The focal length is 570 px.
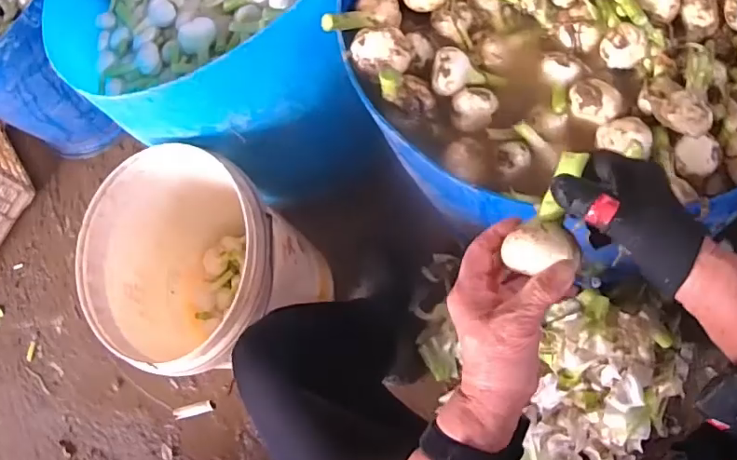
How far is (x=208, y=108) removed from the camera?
0.656 m

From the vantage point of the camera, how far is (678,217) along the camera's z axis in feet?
1.022

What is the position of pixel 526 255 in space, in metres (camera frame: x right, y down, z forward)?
(0.104, 0.019, 0.372)

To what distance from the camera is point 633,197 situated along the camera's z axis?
328mm

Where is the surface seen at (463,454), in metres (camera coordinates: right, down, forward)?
(0.054, 0.148, 0.348)

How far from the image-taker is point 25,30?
792 millimetres

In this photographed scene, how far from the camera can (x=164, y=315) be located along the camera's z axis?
2.881ft

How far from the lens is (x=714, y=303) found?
1.017 feet

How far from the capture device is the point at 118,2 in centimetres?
84.5

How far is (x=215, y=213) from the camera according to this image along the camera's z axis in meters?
0.931

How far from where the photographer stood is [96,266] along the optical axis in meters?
0.746
